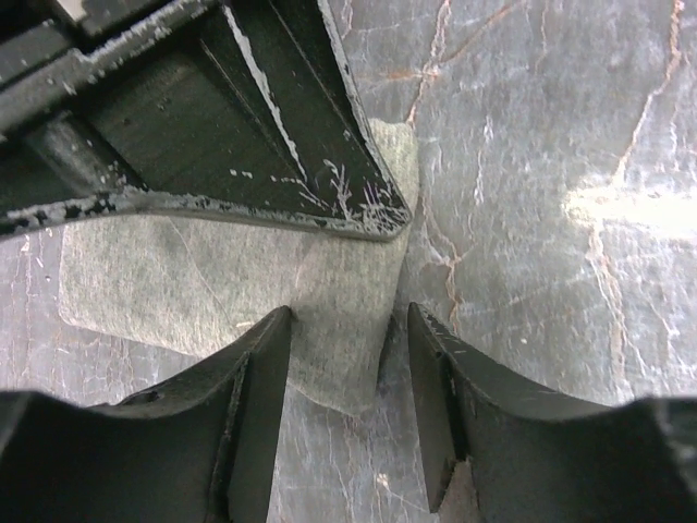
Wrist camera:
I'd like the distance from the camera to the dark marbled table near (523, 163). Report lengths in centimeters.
14.0 cm
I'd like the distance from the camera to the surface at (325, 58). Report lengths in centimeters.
10.7 cm
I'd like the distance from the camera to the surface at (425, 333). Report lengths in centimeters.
12.1 cm
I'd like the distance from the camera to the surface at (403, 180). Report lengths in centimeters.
15.3 cm
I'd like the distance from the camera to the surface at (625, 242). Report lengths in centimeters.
12.7 cm
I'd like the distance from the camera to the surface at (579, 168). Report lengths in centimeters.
13.3 cm
